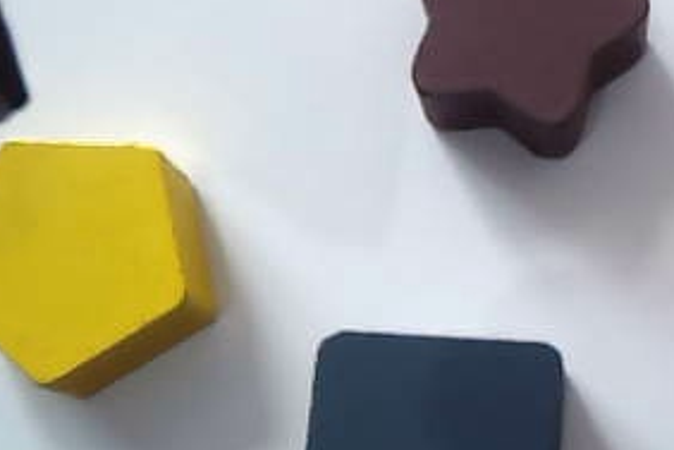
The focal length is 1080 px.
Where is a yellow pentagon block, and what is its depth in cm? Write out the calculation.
Pixel: (80, 264)
Edge pixels: (0, 346), (171, 165)
Size in the image = sqrt((171 - 0)^2 + (346 - 165)^2) = 249 px
Real size: about 3.3 cm
Depth = focal length * real size / size in the image = 1080 * 3.3 / 249 = 14.3 cm
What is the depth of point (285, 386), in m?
0.16
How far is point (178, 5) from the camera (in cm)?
16.9
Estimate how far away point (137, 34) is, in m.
0.17
